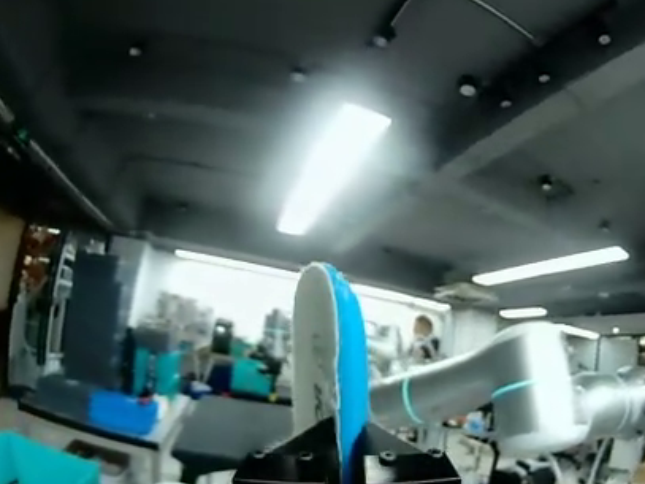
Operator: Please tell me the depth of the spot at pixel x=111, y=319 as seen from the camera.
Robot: about 1.503 meters
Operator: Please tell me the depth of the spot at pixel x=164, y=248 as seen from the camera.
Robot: about 4.950 meters
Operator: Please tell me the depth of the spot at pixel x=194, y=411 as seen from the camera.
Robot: about 1.657 meters
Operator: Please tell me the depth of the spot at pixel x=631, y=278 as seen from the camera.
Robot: about 3.569 meters
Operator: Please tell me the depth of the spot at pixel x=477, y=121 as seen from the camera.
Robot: about 2.168 meters
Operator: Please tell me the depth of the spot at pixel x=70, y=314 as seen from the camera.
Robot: about 1.428 meters
